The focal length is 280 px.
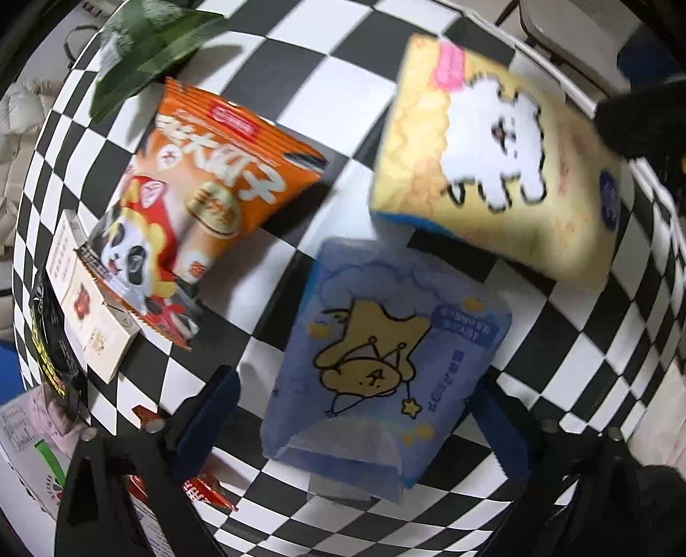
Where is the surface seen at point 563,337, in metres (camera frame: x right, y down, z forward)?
(0.110, 0.029, 0.100)

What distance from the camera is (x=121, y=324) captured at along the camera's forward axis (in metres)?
0.107

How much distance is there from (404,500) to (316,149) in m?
0.195

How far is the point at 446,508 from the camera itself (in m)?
0.124

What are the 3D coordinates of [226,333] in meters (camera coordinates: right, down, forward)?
(-0.052, 0.025, 0.112)

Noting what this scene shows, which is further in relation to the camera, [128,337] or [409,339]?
[128,337]

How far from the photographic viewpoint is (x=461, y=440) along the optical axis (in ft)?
0.372

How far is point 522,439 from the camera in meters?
0.059

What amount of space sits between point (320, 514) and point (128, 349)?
0.531 feet

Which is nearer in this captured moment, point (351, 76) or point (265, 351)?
point (351, 76)

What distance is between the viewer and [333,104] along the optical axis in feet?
0.295

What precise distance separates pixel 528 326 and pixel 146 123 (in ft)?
0.681

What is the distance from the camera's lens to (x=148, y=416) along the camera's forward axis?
0.391 ft

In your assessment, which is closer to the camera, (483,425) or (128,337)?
(483,425)

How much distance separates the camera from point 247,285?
0.349ft

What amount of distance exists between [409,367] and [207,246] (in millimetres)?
82

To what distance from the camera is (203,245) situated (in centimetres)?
8.6

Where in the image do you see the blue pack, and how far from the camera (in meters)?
(384, 364), 0.090 meters
